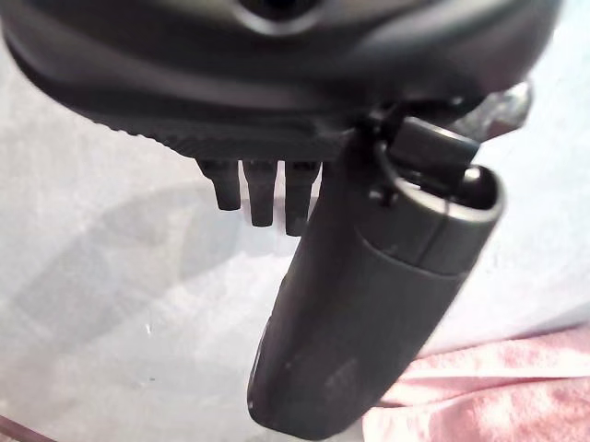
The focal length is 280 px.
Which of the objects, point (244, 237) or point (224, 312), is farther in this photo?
point (224, 312)

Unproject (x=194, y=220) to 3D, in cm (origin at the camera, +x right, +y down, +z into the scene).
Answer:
(-7.6, -0.8, 21.0)

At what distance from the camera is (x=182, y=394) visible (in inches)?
13.90

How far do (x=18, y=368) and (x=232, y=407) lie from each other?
309 millimetres

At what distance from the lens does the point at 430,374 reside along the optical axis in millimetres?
264

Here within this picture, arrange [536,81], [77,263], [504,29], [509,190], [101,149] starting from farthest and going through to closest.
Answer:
[77,263]
[101,149]
[509,190]
[536,81]
[504,29]

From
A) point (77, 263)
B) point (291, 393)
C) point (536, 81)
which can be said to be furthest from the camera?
point (77, 263)

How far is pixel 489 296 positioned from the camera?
209 mm

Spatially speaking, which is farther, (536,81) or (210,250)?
(210,250)

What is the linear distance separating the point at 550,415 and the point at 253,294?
10.28 inches

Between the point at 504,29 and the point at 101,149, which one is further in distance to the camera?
the point at 101,149

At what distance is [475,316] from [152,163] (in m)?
0.266

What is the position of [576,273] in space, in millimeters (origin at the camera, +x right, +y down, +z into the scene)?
(193, 29, 189)

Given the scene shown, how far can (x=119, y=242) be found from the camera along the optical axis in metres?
0.232

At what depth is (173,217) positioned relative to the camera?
21.1 centimetres

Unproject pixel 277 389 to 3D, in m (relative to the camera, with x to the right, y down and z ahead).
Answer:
(-0.005, 0.046, 0.082)

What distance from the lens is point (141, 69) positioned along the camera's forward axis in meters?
0.044

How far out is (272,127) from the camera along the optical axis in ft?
0.181

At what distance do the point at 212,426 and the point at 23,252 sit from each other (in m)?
0.318

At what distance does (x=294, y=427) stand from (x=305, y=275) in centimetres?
5.3

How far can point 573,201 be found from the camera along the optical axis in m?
0.165

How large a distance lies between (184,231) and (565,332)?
0.310m

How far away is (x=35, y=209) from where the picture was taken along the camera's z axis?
0.741 feet
